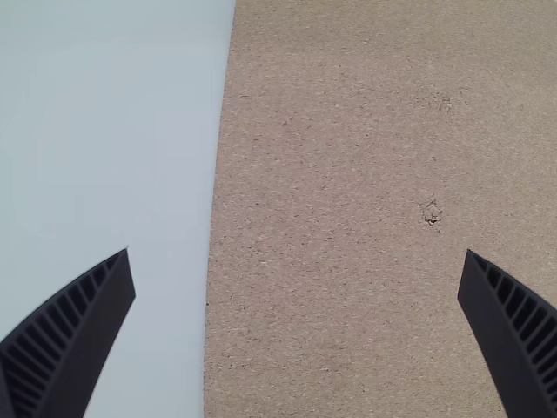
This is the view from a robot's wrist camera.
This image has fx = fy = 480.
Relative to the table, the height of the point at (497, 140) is 0.0 in.
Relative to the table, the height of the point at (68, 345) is 6.2 in.
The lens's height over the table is 9.9 in.
